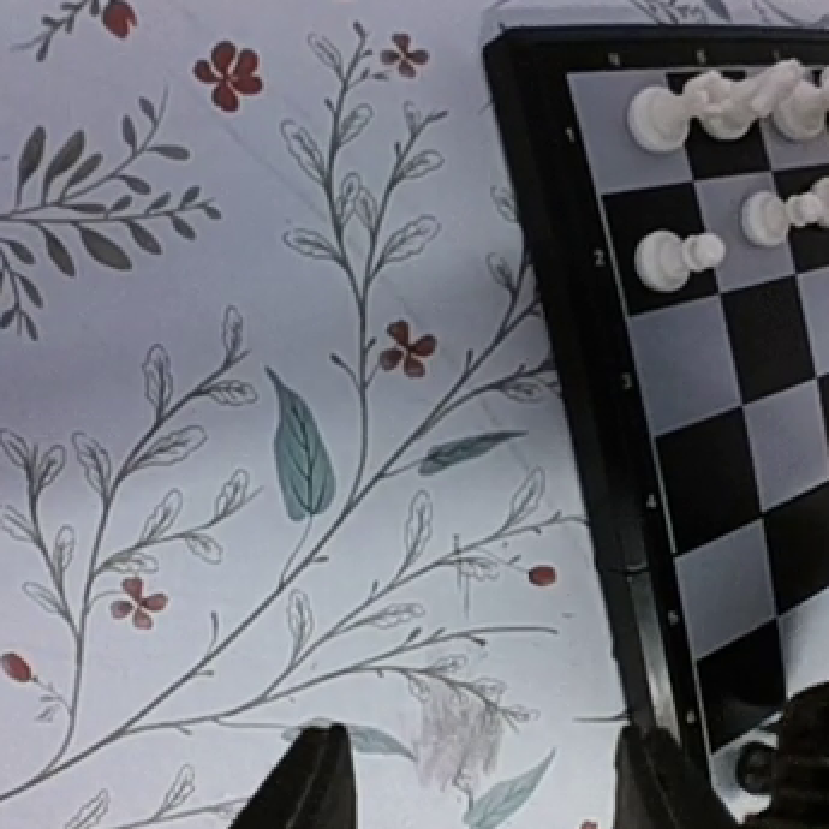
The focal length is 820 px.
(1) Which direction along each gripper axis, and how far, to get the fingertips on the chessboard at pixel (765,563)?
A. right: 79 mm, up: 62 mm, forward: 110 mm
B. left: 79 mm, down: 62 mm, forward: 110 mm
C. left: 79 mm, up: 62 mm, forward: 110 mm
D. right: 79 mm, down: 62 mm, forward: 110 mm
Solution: D. right: 79 mm, down: 62 mm, forward: 110 mm
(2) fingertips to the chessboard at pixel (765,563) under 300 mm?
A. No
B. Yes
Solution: B. Yes
